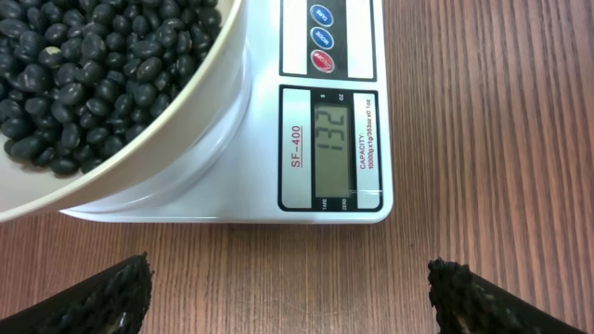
What's the distance from my viewpoint to the spot at (203, 270)?
A. 16.8 centimeters B. 29.0 centimeters
-> A.
What's the distance from my viewpoint to the spot at (354, 198)?
A. 33.0 centimeters B. 68.7 centimeters C. 143.4 centimeters D. 15.8 centimeters
-> D.
What's the distance from my viewpoint to the spot at (447, 19)?
A. 19.7 centimeters B. 35.6 centimeters
-> A.
What's the distance from my viewpoint to the spot at (131, 262)?
A. 8.6 centimeters B. 16.2 centimeters C. 2.5 centimeters D. 4.6 centimeters
-> A.
